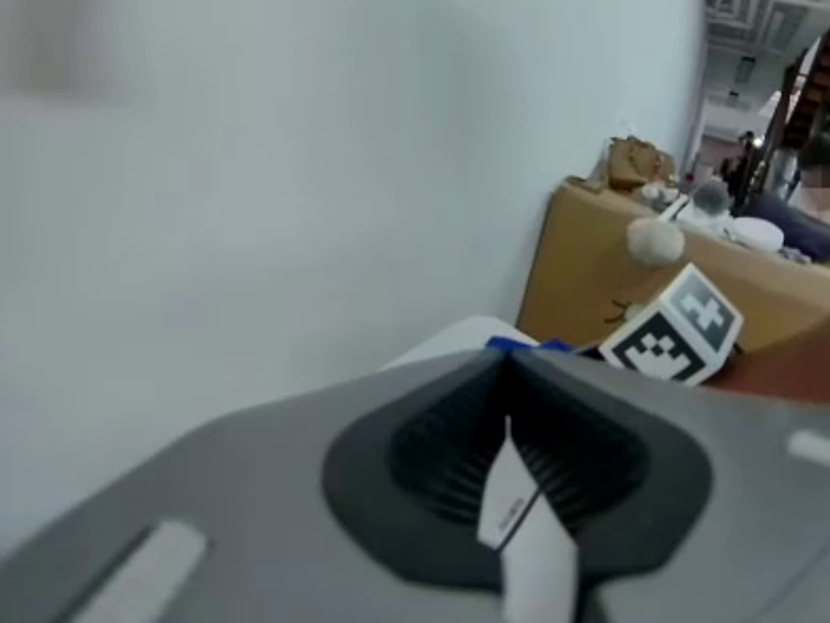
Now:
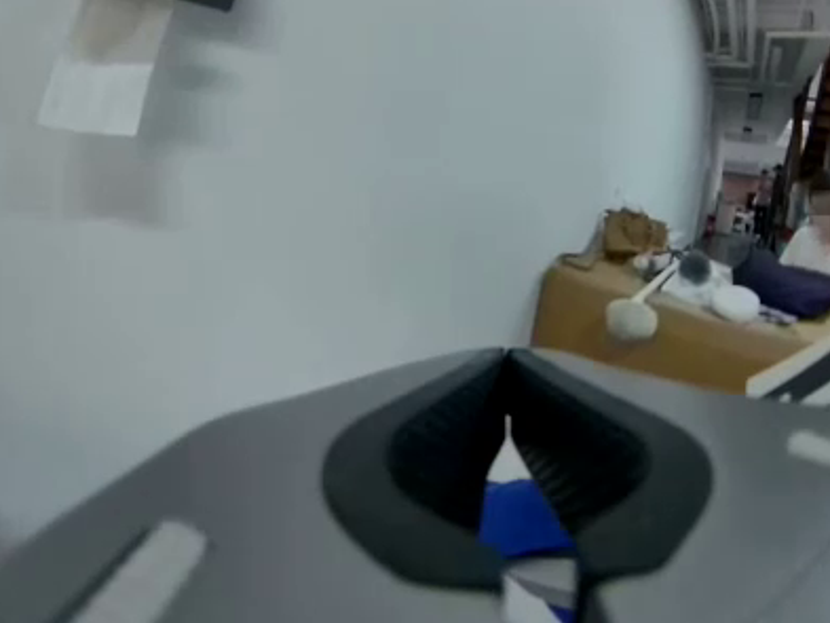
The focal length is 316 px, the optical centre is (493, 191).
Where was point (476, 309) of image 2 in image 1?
[483, 222]
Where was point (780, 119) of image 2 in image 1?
[768, 88]
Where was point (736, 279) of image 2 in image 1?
[747, 216]
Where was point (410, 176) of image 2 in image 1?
[427, 36]
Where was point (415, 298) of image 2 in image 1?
[419, 198]
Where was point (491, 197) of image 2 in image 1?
[510, 89]
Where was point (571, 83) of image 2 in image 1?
out of view
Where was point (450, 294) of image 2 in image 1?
[459, 199]
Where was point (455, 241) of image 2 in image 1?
[469, 133]
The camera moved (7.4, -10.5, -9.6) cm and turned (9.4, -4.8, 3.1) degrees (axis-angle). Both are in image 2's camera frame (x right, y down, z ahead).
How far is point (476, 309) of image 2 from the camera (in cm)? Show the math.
Match in image 1: (483, 222)
Lens distortion: small
Corrected for the turn = (483, 222) rotated by (-9.4, 4.8, -3.1) degrees = (513, 276)
Parallax in x = 513 - 476 = 37 px
Pixels from centre = 513 - 493 = 20 px
Depth = (focal length * move right - pixels from centre * move ahead) / parallax = (316 * 7.4 - 20 * (-9.6)) / 37 = (2338.4 - (-192)) / 37 = 2530.4 / 37 = 68.4 cm
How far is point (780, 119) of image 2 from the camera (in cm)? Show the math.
Match in image 1: (768, 88)
Lens distortion: too large to triangulate
Depth by eye ~ 355.4 cm
